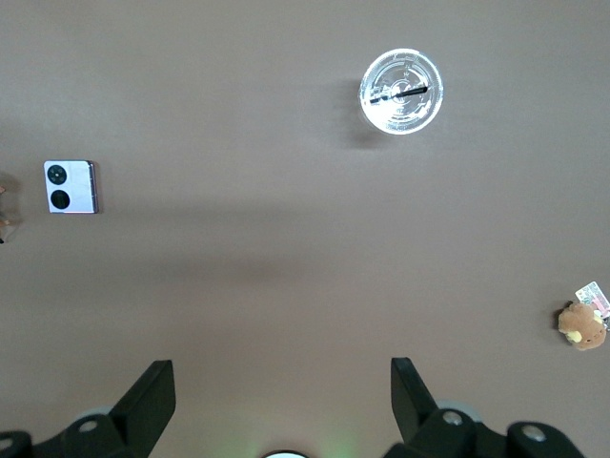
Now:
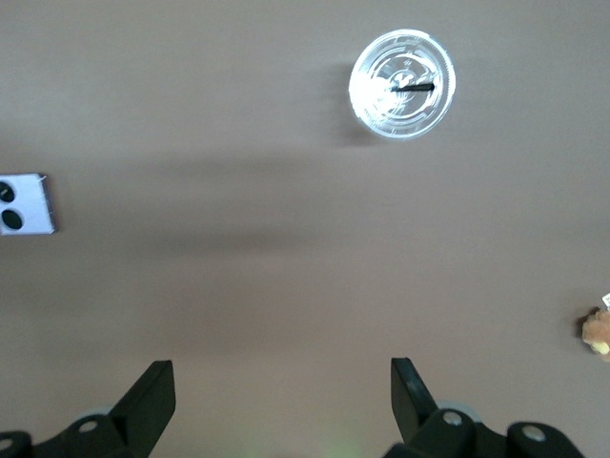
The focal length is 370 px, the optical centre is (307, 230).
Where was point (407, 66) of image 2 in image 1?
[405, 76]
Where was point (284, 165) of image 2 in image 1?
[299, 162]
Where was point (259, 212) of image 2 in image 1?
[275, 202]
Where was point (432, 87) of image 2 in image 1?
[424, 90]
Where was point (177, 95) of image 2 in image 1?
[213, 100]
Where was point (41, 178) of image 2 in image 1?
[89, 165]
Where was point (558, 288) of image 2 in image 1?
[535, 282]
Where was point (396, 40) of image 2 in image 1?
[396, 56]
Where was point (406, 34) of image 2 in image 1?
[405, 52]
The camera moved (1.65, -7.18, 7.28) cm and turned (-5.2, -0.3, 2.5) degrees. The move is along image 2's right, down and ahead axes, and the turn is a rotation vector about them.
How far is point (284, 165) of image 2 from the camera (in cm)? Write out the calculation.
Same point in image 1: (299, 162)
Lens distortion: small
With the camera's turn undone = (299, 162) rotated by (5.2, 0.3, -2.5) degrees = (297, 127)
Disparity in y = 127 - 165 = -38 px
Pixels from centre = 127 - 230 = -103 px
Depth = (focal length * move down - pixels from centre * move ahead) / disparity = (370 * (-7.18) - (-103) * 7.28) / (-38) = (-2656.6 - (-749.84)) / (-38) = -1906.76 / (-38) = 50.2 cm
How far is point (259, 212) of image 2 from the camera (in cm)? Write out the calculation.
Same point in image 1: (275, 202)
Lens distortion: small
With the camera's turn undone = (275, 202) rotated by (5.2, 0.3, -2.5) degrees = (275, 169)
Disparity in y = 169 - 212 = -43 px
Pixels from centre = 169 - 230 = -61 px
Depth = (focal length * move down - pixels from centre * move ahead) / disparity = (370 * (-7.18) - (-61) * 7.28) / (-43) = (-2656.6 - (-444.08)) / (-43) = -2212.52 / (-43) = 51.5 cm
